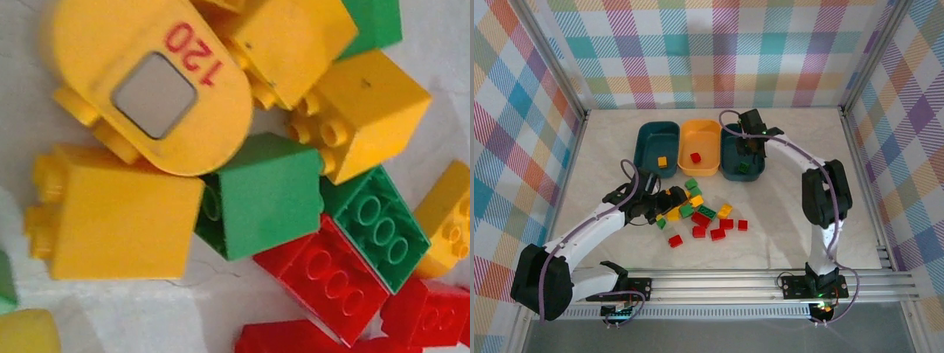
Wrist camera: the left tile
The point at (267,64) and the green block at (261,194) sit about 4cm from each other.
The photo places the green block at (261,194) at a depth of 15cm.
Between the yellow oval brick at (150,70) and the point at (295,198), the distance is 7cm.
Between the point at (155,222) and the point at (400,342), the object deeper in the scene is the point at (400,342).
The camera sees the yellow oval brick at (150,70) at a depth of 12cm.
